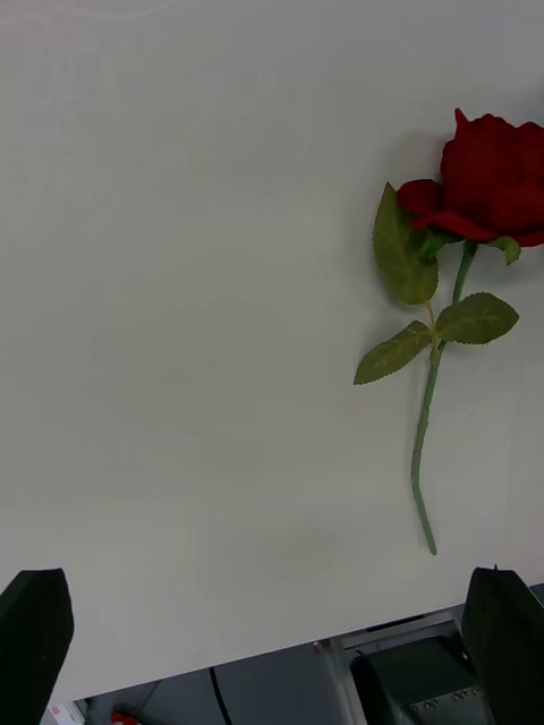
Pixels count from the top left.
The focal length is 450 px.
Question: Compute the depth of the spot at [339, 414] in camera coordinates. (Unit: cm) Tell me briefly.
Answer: The estimated depth of the spot at [339, 414] from the camera is 31.1 cm.

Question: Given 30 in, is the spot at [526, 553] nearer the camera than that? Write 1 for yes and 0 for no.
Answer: 1

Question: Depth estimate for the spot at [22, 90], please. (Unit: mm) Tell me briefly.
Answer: The distance from the camera to the spot at [22, 90] is 227 mm.

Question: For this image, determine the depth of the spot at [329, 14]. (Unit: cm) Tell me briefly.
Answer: The spot at [329, 14] appears at a camera distance of 24.7 cm.

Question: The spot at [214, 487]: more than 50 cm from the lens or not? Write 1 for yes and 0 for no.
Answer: 0

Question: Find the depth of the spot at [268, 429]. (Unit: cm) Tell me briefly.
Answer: The distance between the lens and the spot at [268, 429] is 30.3 cm.

